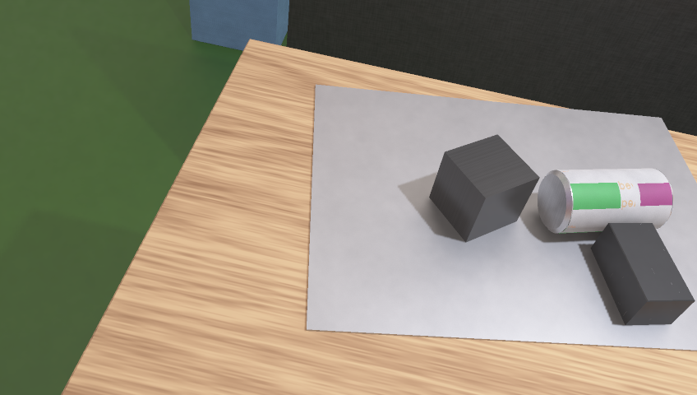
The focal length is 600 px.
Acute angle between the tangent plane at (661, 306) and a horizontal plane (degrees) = 90
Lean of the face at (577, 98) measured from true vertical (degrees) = 0
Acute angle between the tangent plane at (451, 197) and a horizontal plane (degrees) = 90
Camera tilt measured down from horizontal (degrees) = 48
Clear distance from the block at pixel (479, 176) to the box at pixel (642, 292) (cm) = 8.0
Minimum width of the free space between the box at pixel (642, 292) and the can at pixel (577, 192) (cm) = 0.5
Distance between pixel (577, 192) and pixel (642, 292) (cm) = 11.2
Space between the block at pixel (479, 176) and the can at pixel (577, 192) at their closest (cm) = 2.6
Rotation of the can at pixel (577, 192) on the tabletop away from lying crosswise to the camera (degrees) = 8
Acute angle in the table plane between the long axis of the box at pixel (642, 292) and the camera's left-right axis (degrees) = 84
